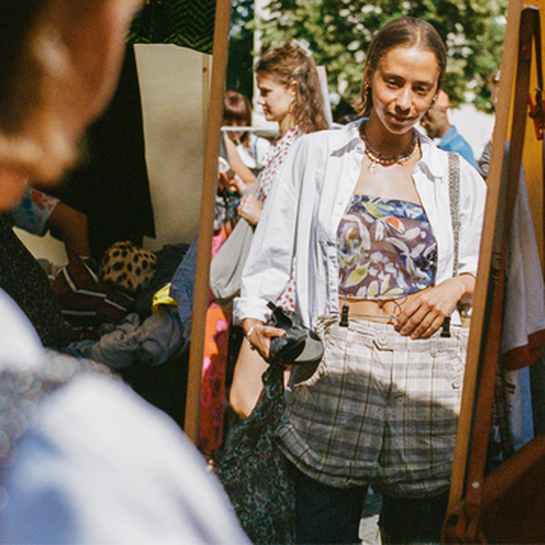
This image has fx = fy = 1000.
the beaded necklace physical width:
11 centimeters
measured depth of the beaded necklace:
220 centimeters
